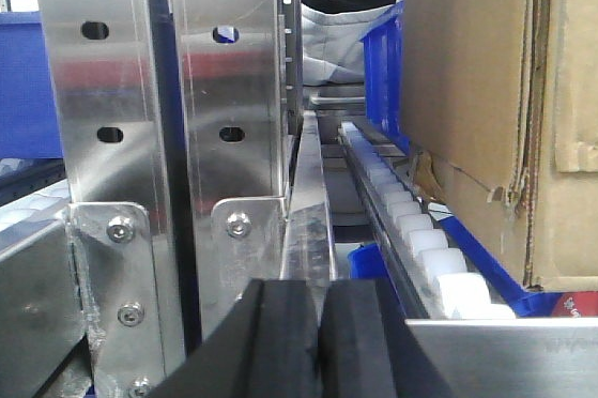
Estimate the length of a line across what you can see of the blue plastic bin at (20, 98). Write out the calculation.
Physical size: about 17.9 cm
Edges: (20, 13), (20, 157)
Apparent size = 157 - 13 = 144 px
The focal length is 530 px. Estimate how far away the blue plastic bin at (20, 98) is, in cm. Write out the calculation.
Depth = focal length * physical size / apparent size = 530 * 17.9 / 144 = 65.9 cm
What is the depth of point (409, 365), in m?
0.080
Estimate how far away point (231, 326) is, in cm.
8.9
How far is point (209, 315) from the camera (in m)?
0.294
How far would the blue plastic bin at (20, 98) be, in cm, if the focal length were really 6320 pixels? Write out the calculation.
Depth = focal length * physical size / apparent size = 6320 * 17.9 / 144 = 785.6 cm
